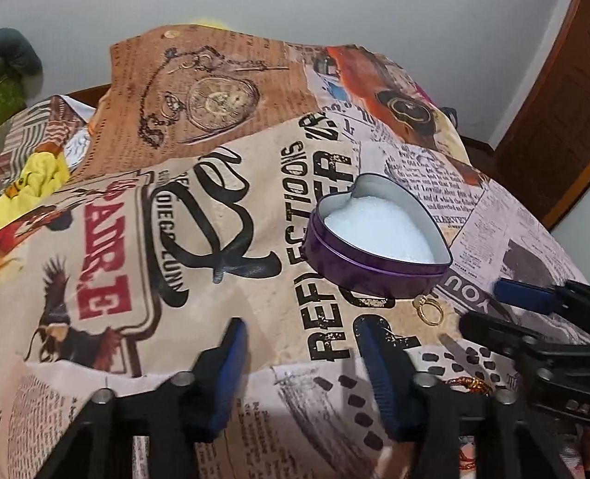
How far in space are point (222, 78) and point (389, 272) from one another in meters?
0.47

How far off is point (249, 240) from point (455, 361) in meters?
0.16

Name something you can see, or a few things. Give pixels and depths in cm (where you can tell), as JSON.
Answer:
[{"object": "wooden door", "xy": [581, 94]}, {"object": "newspaper-print spread", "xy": [210, 186], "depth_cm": 23.8}, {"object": "purple heart-shaped tin", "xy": [379, 251], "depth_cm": 17.6}, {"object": "gold ring", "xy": [427, 310]}]

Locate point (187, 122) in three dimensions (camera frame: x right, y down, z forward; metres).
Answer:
(-0.175, -0.192, 0.413)

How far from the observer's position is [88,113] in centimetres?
58.6

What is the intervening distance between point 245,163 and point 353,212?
0.13m

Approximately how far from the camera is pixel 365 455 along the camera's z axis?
10.1cm

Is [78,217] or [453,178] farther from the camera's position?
[453,178]

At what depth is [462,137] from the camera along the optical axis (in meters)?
1.73

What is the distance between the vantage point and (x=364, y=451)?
0.10 meters

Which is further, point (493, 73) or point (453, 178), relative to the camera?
point (493, 73)

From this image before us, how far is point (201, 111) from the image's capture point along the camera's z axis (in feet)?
1.40

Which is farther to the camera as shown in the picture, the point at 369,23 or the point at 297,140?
the point at 369,23

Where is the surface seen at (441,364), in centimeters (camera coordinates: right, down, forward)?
(8.8, 7.4, 14.2)

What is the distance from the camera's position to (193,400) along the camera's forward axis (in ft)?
0.23

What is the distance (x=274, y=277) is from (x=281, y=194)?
71 millimetres

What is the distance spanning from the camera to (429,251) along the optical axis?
0.18 meters

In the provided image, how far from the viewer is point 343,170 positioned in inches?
10.07
